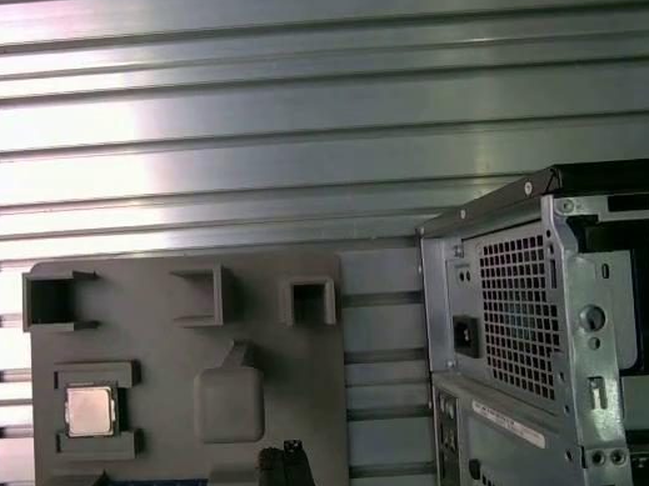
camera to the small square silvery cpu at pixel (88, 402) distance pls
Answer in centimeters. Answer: 33.2
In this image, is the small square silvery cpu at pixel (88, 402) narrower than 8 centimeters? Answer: Yes.
